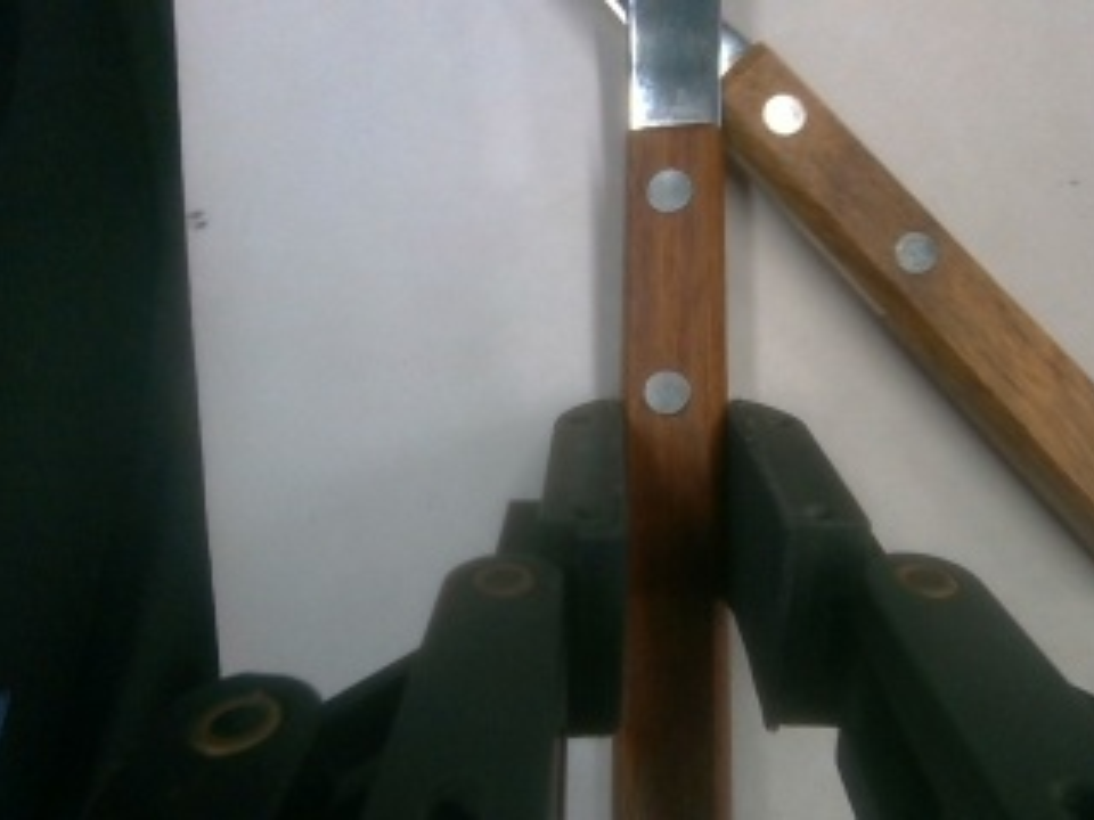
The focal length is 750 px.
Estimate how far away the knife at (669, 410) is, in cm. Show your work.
Physical size ~ 1.1 cm
Endpoints: (627, 410), (723, 410)
Size in the image = 723 - 627 = 96 px
Depth = focal length * physical size / size in the image = 750 * 1.1 / 96 = 8.6 cm
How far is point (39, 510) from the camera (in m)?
0.108
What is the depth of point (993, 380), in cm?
10.5
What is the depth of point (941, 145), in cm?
11.8
